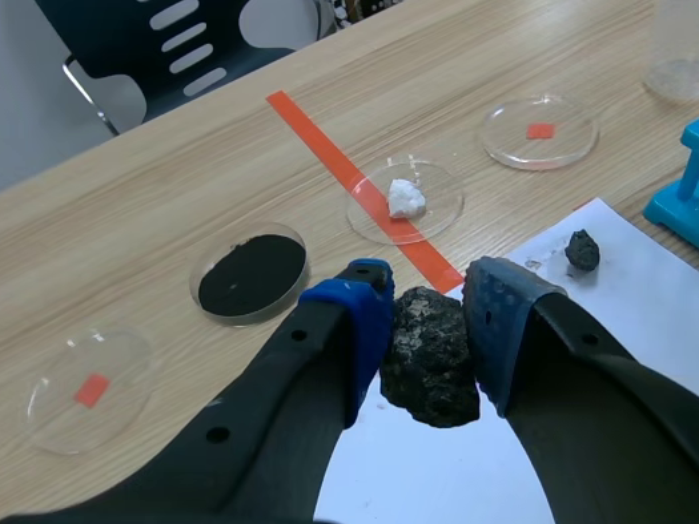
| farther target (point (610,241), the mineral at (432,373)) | point (610,241) |
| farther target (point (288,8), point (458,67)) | point (288,8) |
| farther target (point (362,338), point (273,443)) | point (362,338) |
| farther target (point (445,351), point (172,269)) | point (172,269) |
